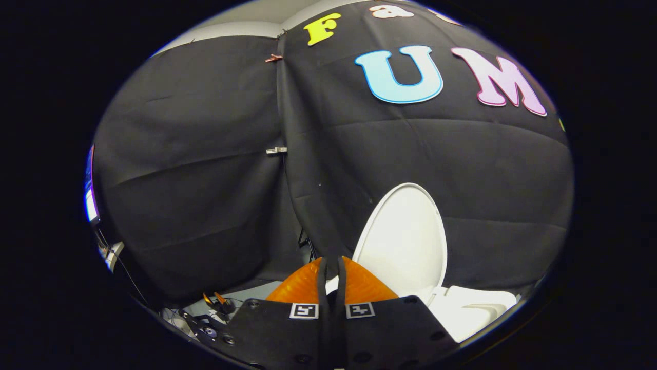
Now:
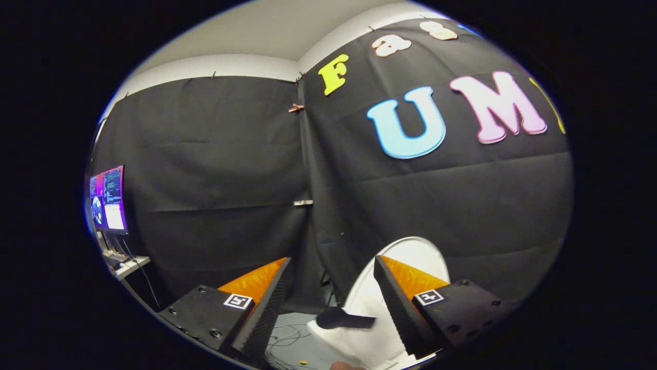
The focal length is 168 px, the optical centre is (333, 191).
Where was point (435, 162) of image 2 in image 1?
[430, 111]
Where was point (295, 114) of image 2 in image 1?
[273, 64]
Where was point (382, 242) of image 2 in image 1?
[367, 194]
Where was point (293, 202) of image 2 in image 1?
[265, 151]
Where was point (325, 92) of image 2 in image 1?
[309, 43]
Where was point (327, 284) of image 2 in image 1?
[305, 245]
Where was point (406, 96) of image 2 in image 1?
[402, 50]
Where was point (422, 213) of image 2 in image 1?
[413, 164]
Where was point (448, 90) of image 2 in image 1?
[448, 53]
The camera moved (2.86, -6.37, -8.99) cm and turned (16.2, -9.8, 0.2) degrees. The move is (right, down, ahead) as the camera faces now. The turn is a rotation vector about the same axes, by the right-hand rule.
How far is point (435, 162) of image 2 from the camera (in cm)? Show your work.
Match in image 1: (430, 111)
Lens distortion: too large to triangulate
Depth ≈ 54.7 cm
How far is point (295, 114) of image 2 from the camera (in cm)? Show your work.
Match in image 1: (273, 64)
Lens distortion: too large to triangulate
Depth ≈ 109.4 cm
